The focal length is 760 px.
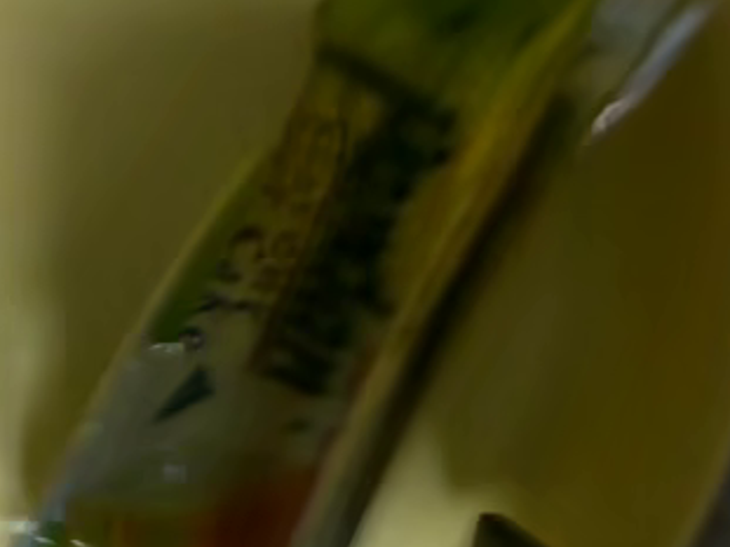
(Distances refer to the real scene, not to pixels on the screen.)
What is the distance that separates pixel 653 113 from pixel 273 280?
2.19 inches

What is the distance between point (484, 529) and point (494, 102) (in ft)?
0.167

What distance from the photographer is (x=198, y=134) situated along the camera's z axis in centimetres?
10.2

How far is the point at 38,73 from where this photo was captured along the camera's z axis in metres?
0.099

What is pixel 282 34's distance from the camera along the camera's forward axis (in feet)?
0.330

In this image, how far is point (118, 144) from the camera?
102 millimetres

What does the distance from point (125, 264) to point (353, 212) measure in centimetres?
3.4

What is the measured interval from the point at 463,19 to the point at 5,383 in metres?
0.080

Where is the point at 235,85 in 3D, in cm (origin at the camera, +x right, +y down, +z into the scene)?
(-1.7, -2.5, 10.1)

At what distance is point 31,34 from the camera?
9.8cm

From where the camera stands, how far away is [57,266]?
0.340ft

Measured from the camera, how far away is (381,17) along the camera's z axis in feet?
0.307

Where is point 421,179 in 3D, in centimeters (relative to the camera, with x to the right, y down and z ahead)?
(0.6, -1.1, 9.6)

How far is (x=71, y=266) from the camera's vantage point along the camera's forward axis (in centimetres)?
10.4

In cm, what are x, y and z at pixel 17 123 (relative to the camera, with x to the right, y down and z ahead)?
(-4.8, -2.1, 10.0)

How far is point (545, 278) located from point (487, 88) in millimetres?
30

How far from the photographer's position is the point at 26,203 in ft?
0.335
